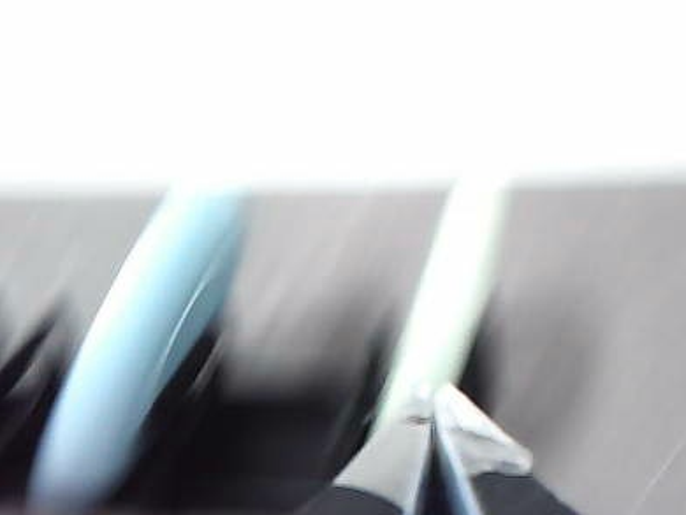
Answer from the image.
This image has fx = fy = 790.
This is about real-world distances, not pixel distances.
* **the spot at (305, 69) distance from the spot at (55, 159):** 33.2 centimeters
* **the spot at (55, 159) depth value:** 95.0 centimeters
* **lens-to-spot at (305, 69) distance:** 80.2 centimeters
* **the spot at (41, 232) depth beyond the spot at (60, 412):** 44.7 centimeters
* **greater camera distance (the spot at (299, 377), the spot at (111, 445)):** the spot at (299, 377)
